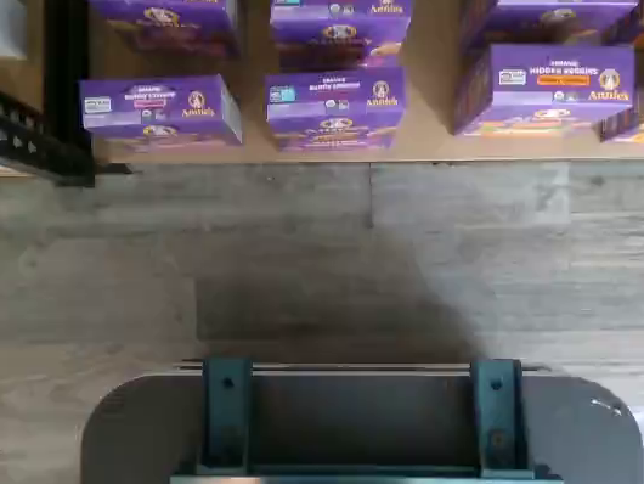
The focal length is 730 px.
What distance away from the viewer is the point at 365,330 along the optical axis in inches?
39.86

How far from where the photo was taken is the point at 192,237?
101.8cm

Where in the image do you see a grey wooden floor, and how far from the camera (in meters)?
(275,264), 1.016 meters

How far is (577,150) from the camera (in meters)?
0.94

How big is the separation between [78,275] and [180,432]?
0.43 metres

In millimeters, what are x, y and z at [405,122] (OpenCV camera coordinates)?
(106, -153, 943)

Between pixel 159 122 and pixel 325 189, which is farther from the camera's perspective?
pixel 325 189

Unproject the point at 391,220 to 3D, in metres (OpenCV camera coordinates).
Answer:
(0.097, -0.029, 1.014)

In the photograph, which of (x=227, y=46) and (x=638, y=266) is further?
(x=638, y=266)

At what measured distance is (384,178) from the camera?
3.331 feet

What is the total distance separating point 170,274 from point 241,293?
102 mm

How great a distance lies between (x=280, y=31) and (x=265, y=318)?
1.350ft

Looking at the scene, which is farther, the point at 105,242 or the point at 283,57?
the point at 105,242

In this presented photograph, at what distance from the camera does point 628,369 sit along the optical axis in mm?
1007

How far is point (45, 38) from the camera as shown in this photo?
2.858 feet

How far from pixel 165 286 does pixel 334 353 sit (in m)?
0.25

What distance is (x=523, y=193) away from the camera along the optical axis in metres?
1.01

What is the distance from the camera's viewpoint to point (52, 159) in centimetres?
85.6
